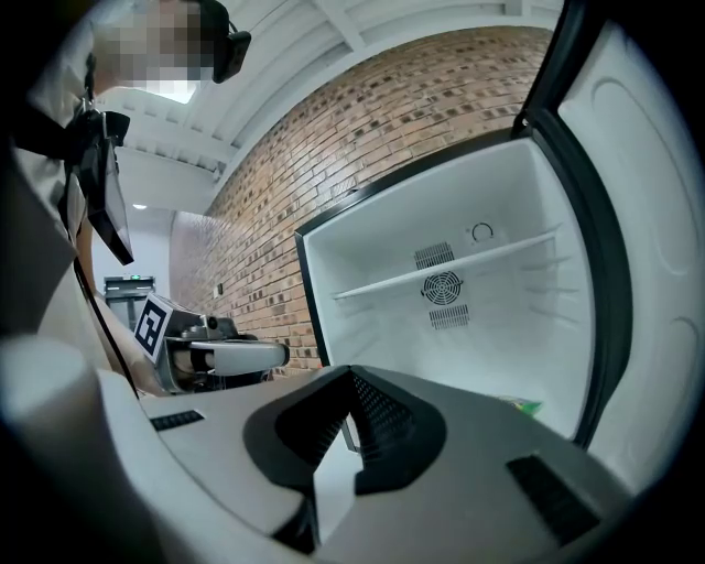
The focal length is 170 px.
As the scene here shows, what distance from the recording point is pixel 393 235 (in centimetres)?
33.9

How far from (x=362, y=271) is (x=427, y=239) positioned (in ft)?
0.573

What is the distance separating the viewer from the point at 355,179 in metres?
0.614

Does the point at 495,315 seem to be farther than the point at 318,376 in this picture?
Yes

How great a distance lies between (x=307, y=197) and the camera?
2.418ft

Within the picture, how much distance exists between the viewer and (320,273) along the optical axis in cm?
29.4

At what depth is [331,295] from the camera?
30.2 centimetres

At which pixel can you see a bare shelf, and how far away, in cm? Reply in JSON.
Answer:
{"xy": [485, 256], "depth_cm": 17.7}

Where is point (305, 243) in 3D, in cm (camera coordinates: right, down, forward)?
(-7.9, -6.4, 29.0)

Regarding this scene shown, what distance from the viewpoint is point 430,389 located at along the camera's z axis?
0.067m

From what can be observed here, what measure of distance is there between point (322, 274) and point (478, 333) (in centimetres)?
36.1

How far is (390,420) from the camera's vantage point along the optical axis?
0.209 ft

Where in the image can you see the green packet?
(527, 408)

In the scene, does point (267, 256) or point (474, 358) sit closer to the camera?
point (474, 358)

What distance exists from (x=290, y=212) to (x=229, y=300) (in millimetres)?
937

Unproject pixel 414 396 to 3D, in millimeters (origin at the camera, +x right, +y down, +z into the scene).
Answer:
(29, 52, 62)

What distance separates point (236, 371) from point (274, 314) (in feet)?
2.617

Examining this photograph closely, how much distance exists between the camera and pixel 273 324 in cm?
88.3
